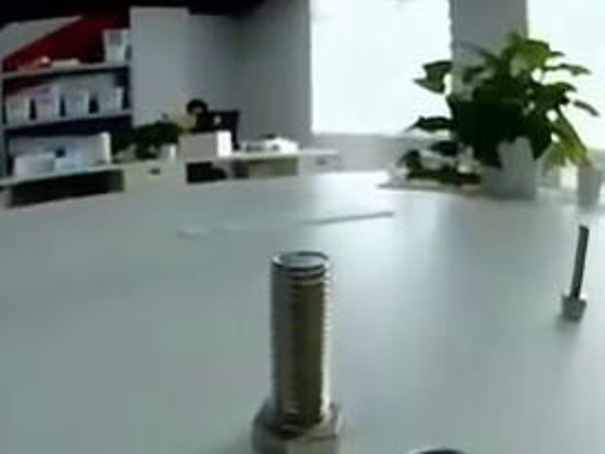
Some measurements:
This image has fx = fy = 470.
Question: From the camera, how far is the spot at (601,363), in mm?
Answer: 200 mm

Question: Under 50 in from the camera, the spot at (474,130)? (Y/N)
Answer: Y

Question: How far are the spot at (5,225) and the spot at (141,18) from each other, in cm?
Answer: 518.9 cm

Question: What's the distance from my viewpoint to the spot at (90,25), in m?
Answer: 4.819 m

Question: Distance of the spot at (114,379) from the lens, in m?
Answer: 0.189 m

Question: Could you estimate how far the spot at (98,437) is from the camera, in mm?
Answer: 146 mm

